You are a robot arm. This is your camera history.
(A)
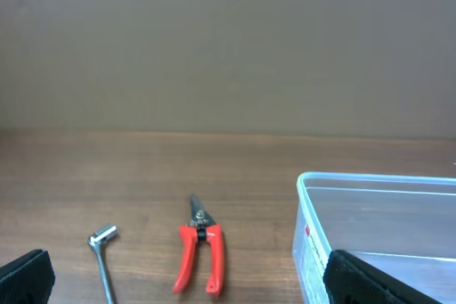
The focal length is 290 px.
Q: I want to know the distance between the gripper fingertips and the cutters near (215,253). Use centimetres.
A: 22.7 cm
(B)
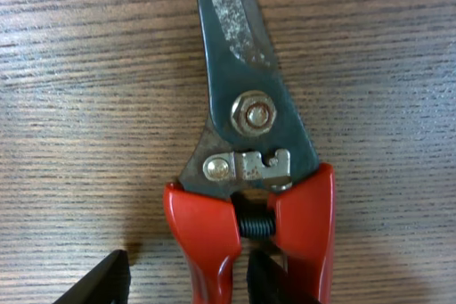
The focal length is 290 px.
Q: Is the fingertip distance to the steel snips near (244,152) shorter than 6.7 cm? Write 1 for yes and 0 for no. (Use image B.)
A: 1
